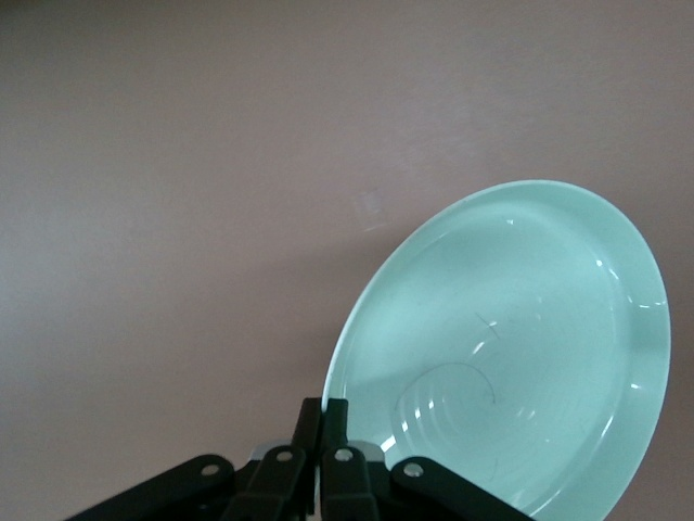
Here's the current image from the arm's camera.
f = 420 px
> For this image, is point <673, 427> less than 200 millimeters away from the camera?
No.
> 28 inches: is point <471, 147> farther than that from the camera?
No.
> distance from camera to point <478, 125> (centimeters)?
About 30.8 centimeters.
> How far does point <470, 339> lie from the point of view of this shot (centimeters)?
About 17.6 centimeters.
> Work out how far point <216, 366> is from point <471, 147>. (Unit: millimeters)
About 298 millimeters.
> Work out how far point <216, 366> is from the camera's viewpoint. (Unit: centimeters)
About 39.9 centimeters.
